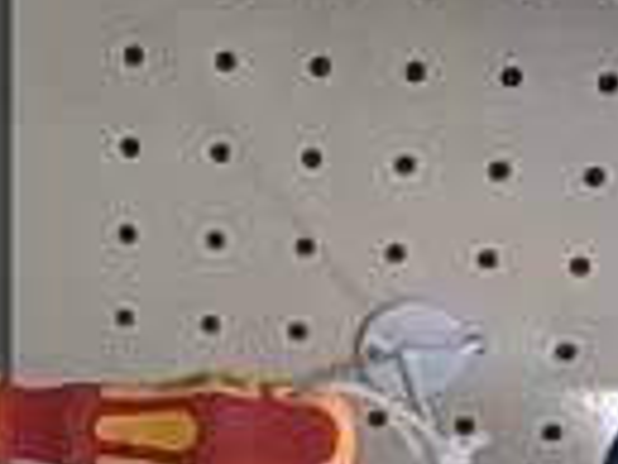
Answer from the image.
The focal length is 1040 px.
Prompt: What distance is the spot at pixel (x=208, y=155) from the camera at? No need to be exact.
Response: 13 in

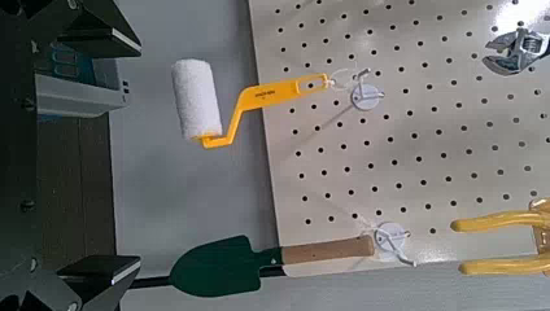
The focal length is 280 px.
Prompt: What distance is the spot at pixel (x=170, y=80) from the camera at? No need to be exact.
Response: 17 in

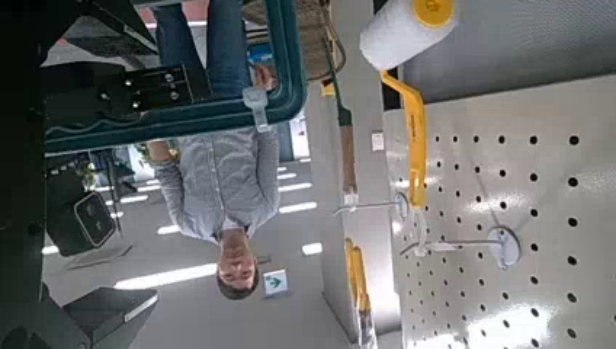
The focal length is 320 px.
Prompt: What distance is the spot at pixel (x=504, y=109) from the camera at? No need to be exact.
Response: 10 in

